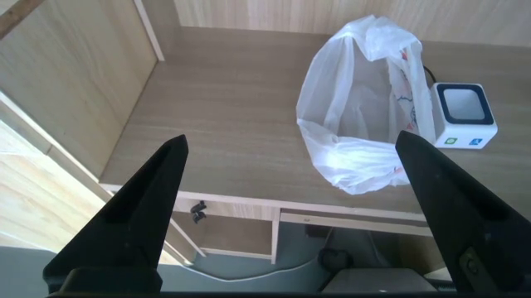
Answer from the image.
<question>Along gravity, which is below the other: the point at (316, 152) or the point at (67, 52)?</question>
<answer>the point at (316, 152)</answer>
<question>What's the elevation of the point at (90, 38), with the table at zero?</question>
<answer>0.163 m</answer>
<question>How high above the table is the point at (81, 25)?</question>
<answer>0.185 m</answer>
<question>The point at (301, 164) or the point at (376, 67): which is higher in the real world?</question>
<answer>the point at (376, 67)</answer>
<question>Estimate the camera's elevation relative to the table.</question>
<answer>0.421 m</answer>
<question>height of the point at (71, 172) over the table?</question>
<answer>0.056 m</answer>
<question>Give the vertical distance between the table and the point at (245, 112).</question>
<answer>0.000 m</answer>
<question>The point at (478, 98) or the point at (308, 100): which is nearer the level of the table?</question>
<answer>the point at (308, 100)</answer>
